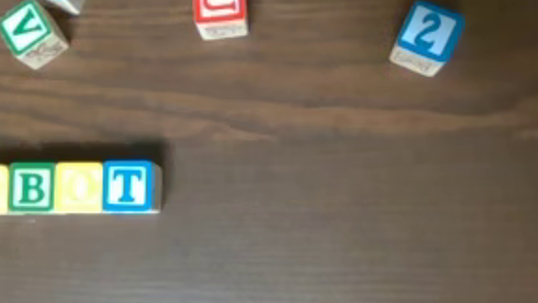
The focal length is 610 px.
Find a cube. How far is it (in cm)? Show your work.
Location: (430, 30)
Edges: (402, 29), (452, 49)
Span in the image = sqrt((452 - 402)^2 + (49 - 29)^2) = 54 px
Physical span: about 3.0 cm
Depth = focal length * physical span / span in the image = 610 * 3.0 / 54 = 33.9 cm
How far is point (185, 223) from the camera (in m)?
0.385
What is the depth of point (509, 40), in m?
0.364
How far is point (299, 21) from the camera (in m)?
0.386
